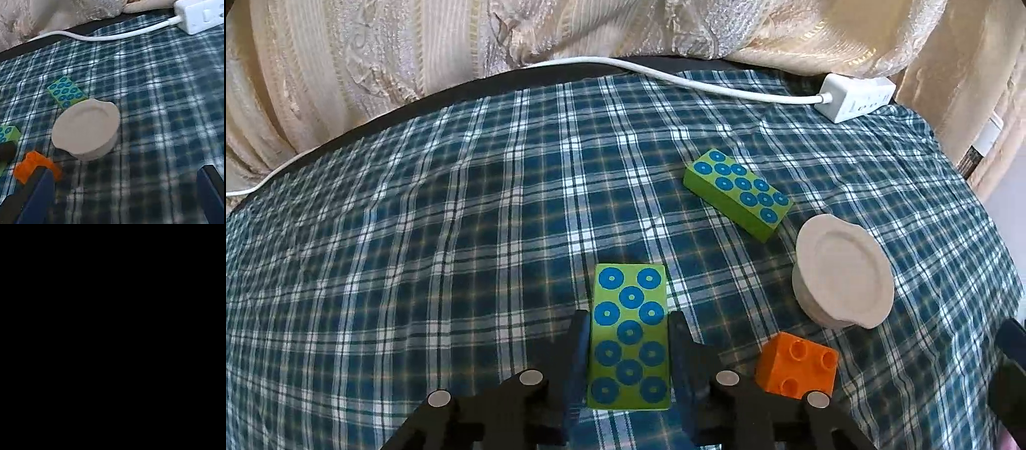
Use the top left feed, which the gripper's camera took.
What's the camera's distance to the lid at x=86, y=128?
=> Maybe 0.224 m.
Guess how far the spot at x=162, y=7 is from the lens.
=> I'd estimate 0.352 m.
How far does the camera sit from the spot at x=60, y=13?
=> Roughly 0.419 m from the viewpoint.
depth check: the spot at x=223, y=38 vs the spot at x=36, y=36, which is farther
=> The spot at x=36, y=36 is more distant.
Estimate depth: the spot at x=111, y=173.
=> The spot at x=111, y=173 sits about 0.206 m away.
distance camera the spot at x=97, y=203
=> The spot at x=97, y=203 sits about 0.188 m away.
Could you estimate how far the spot at x=198, y=222 is from the camera?
=> 0.154 m.
